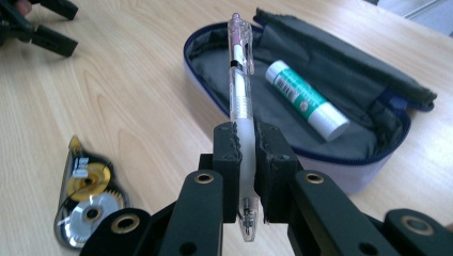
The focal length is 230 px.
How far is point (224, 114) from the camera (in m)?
0.193
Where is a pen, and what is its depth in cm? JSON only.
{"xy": [239, 28], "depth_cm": 16.4}
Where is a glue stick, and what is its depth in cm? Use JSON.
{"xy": [329, 122], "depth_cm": 20.0}
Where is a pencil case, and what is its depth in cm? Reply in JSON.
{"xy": [366, 88], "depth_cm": 21.8}
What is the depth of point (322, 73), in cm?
24.5
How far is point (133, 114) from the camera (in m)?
0.234
